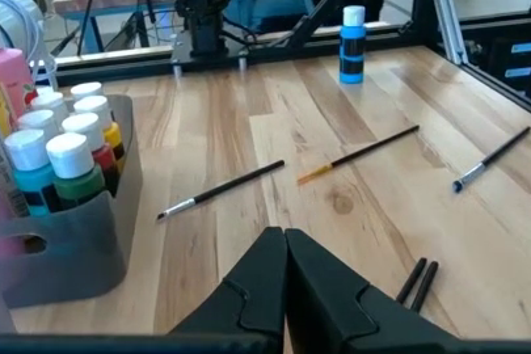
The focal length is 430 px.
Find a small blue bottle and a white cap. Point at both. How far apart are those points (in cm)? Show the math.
Small blue bottle: pixel (352, 49), depth ≈ 57.5 cm
White cap: pixel (68, 152), depth ≈ 27.9 cm
Difference in the image plane ≈ 30.7 cm
Depth difference = 57.5 - 27.9 = 29.6 cm
Straight-line distance = √(difference in the image plane² + depth difference²) = √(30.7² + 29.6²) = 42.6 cm
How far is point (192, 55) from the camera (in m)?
0.71
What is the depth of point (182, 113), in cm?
57.0
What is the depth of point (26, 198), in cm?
31.1
